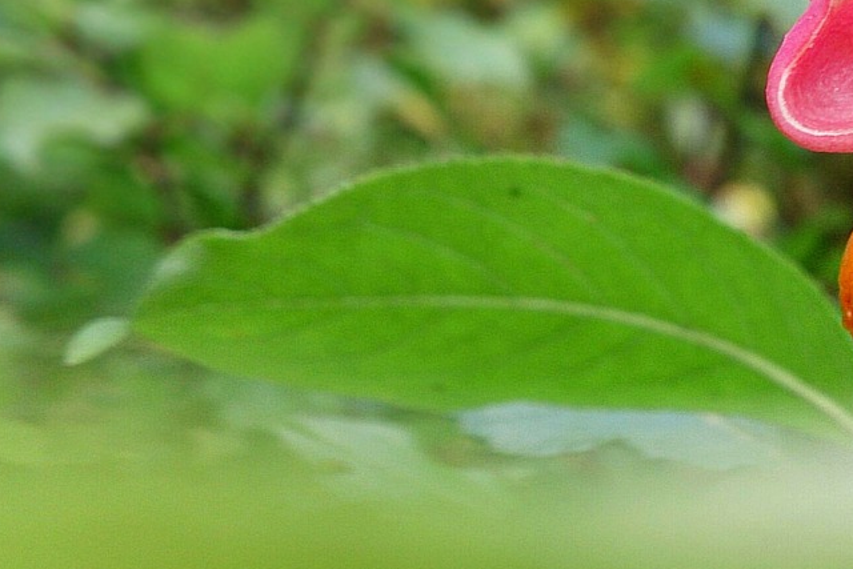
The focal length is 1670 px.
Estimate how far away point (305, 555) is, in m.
0.03
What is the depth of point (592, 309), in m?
0.07
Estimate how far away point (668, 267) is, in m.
0.07
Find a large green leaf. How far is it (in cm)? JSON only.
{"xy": [513, 297], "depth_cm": 6.8}
